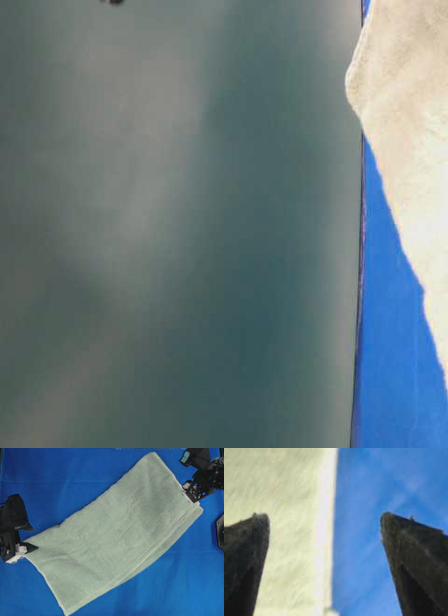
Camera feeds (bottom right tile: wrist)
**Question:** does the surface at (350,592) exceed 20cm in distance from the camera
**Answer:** yes

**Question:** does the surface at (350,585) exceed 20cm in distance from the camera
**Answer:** yes

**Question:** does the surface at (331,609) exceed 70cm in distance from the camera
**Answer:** no

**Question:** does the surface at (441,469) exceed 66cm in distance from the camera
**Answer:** no

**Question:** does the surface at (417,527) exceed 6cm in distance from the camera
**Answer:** yes

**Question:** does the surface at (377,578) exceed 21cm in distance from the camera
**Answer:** yes

